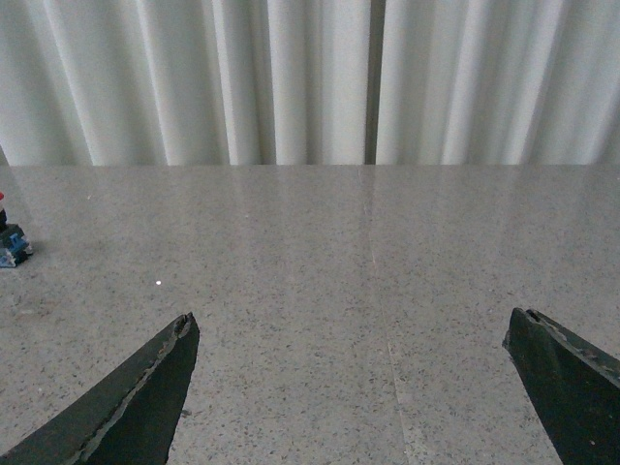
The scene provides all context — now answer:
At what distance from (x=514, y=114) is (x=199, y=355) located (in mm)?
628

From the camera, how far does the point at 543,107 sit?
2.105 ft

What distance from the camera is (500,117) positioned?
0.657 meters

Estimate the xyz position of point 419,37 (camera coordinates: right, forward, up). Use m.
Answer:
(0.172, 0.600, 0.313)

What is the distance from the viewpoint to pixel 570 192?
56.5cm

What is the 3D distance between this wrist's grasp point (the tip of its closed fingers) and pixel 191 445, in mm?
190

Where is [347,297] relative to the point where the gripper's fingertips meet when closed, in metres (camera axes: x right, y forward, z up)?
(0.026, 0.256, -0.034)

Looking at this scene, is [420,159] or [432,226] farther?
[420,159]

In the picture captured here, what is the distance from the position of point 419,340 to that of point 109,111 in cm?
65.5

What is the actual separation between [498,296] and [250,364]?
0.234 metres

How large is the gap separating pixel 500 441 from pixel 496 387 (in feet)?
0.135

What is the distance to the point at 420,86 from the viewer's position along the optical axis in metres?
0.641

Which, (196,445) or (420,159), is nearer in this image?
(196,445)

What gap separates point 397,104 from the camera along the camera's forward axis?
63.9 cm

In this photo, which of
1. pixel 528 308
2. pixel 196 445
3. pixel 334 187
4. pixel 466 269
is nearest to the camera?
pixel 196 445

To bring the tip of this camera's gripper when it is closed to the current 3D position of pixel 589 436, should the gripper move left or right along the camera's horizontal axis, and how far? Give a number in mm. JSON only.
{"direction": "right", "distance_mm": 47}

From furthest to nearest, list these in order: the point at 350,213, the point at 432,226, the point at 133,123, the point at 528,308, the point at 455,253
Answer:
the point at 133,123 > the point at 350,213 > the point at 432,226 > the point at 455,253 > the point at 528,308

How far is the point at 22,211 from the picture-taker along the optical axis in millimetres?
526

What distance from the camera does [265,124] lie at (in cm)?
69.9

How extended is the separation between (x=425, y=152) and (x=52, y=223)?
0.593 metres

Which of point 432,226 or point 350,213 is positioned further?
point 350,213

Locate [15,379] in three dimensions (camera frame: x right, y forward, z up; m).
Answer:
(-0.215, 0.280, -0.104)

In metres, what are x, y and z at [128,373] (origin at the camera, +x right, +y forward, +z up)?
(-0.035, 0.075, -0.027)

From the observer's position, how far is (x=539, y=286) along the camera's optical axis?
37.0 centimetres

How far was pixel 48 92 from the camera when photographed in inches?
26.97

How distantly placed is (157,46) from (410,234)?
496mm

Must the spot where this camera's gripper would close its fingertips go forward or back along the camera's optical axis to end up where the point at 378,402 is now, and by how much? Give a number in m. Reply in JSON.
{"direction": "forward", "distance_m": 0.160}
